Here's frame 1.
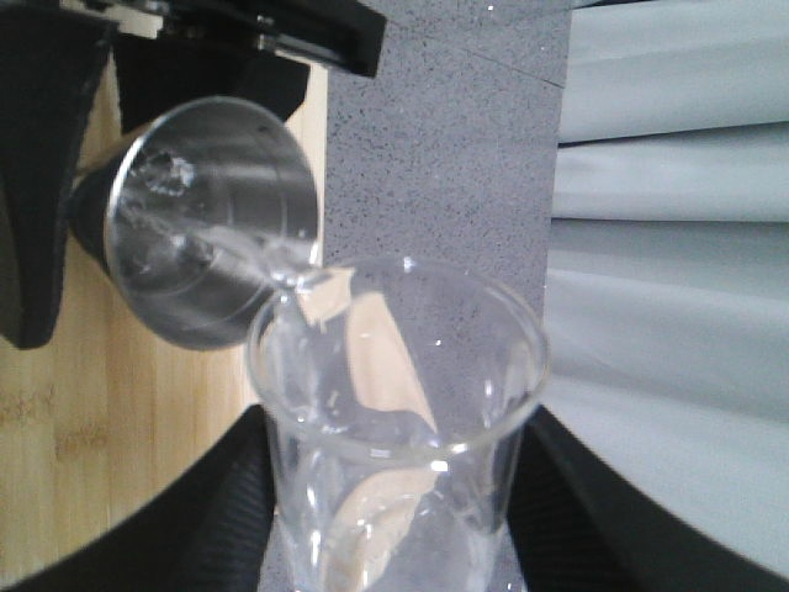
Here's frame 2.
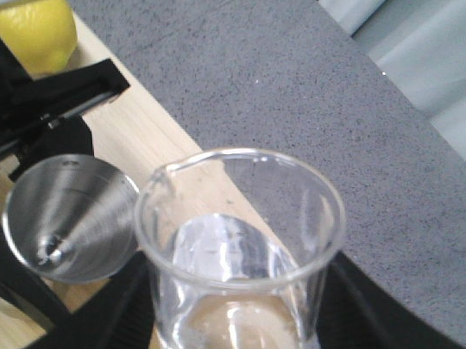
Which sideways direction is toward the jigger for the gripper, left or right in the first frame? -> Left
